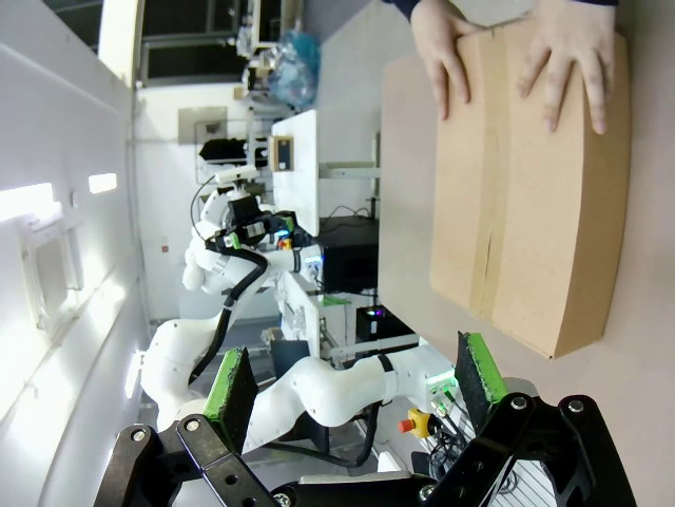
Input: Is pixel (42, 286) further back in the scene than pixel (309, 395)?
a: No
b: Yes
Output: b
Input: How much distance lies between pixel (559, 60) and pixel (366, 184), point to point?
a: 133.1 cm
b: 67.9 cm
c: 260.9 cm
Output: c
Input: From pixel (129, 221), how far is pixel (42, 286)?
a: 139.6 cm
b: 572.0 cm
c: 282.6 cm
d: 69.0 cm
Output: c
